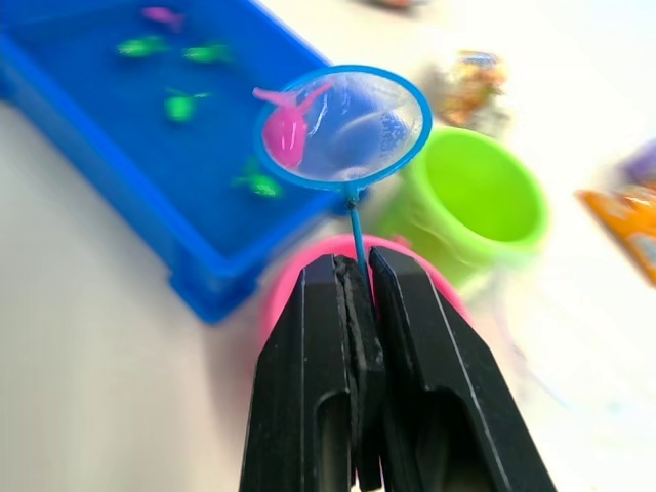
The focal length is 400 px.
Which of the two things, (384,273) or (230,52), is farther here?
(230,52)

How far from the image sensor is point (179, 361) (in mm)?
263

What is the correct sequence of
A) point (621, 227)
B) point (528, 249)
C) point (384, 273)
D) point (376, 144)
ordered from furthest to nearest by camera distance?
1. point (621, 227)
2. point (528, 249)
3. point (376, 144)
4. point (384, 273)

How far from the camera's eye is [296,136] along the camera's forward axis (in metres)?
0.18

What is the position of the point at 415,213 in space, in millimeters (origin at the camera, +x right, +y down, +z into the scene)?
(60, -20, 280)

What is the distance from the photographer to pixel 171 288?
0.28 meters

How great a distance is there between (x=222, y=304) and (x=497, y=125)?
1.272ft

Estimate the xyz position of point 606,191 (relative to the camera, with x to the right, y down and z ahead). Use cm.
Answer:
(37.6, -6.9, 53.7)

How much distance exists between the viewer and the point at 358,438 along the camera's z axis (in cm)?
6.3

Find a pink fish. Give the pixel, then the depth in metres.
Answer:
(282, 134), 0.179 metres

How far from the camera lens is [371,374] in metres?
0.06

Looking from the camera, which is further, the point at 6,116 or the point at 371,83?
the point at 6,116

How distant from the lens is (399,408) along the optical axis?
0.205 feet

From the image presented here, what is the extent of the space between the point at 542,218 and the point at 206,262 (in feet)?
0.79

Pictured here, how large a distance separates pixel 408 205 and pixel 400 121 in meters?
0.12

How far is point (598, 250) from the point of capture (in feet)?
1.57

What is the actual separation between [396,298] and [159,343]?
0.784 feet

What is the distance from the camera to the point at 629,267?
18.85 inches
